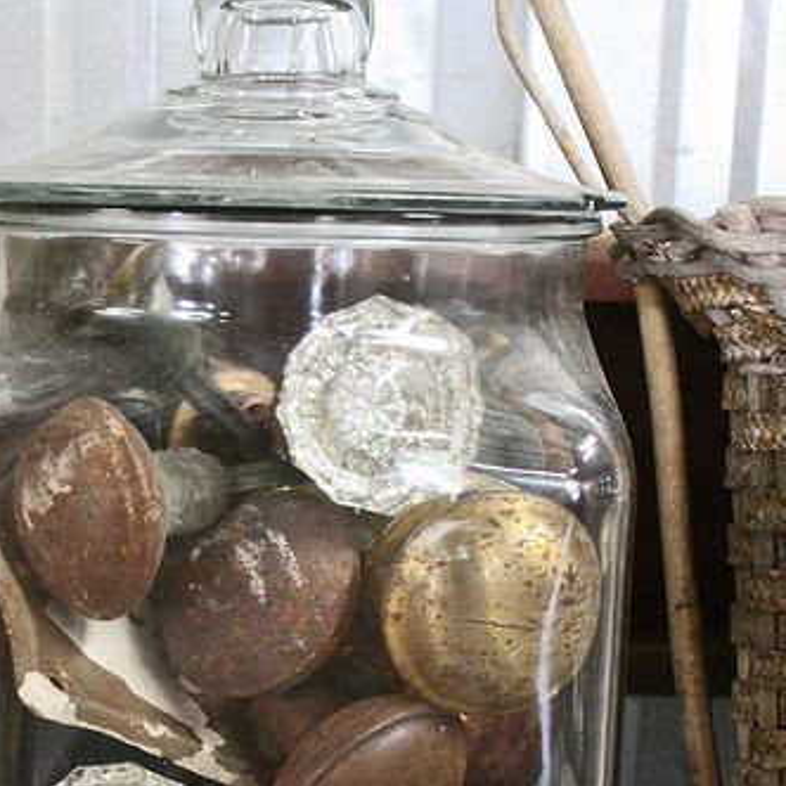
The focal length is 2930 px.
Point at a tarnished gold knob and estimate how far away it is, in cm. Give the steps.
Pixel: (488, 600)
Edges: (387, 640), (597, 557)
Size in the image = √((597 − 387)² + (640 − 557)²) = 226 px
True size ≈ 5.5 cm
Depth = focal length × true size ÷ size in the image = 2930 × 5.5 ÷ 226 = 71.3 cm
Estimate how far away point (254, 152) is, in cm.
73.1
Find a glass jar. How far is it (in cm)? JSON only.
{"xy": [285, 668], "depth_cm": 71.2}
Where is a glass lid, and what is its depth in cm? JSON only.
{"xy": [282, 131], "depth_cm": 74.6}
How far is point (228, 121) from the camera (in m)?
0.754
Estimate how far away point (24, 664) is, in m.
0.732
